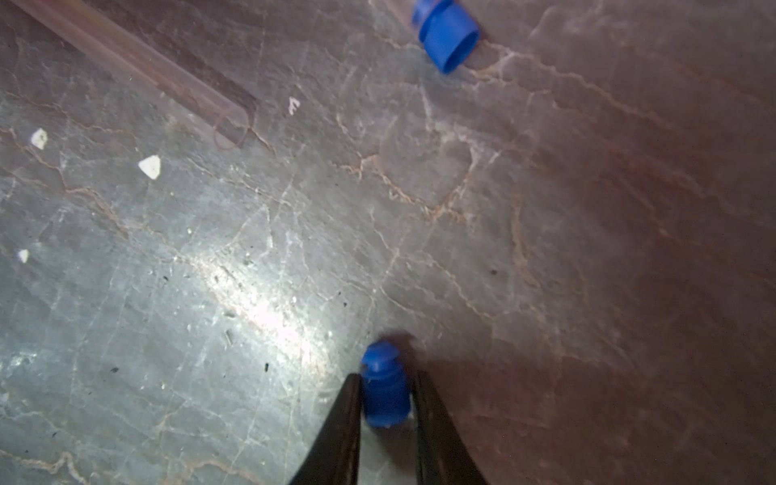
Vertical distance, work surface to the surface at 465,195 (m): 0.000
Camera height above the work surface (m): 0.099
